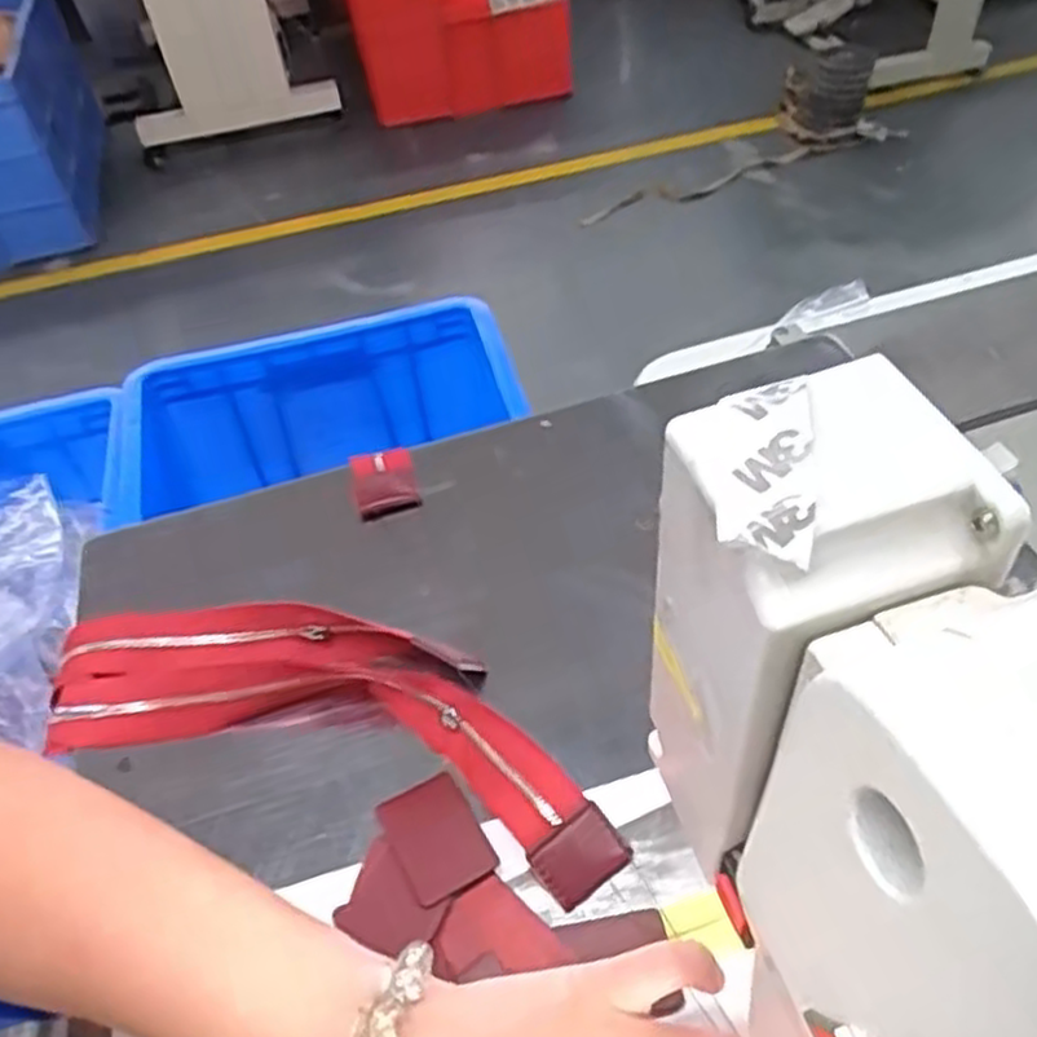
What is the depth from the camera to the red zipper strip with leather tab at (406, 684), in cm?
39.9
